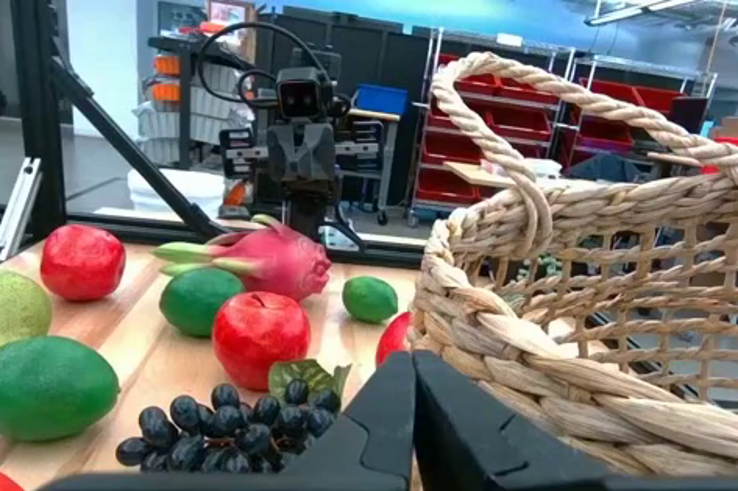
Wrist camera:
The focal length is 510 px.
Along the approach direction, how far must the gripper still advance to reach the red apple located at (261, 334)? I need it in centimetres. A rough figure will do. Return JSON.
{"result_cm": 25}
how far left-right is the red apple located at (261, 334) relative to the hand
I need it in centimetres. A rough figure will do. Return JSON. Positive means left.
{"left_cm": 9}
